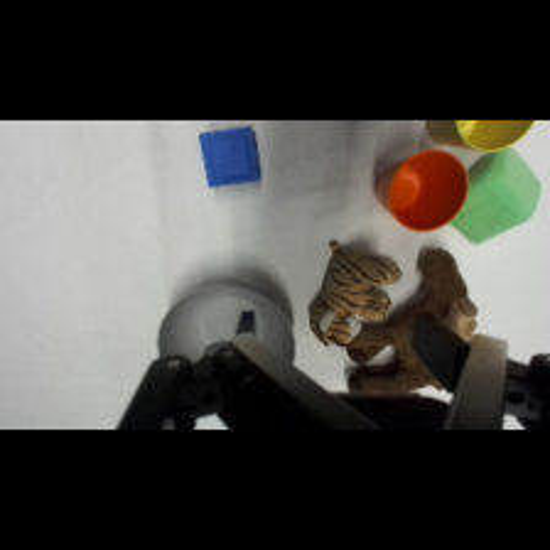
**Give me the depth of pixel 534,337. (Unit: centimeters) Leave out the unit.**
44.4

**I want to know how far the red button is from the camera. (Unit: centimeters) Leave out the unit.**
not visible

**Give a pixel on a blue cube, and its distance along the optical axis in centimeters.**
229,155, 31.8 centimetres

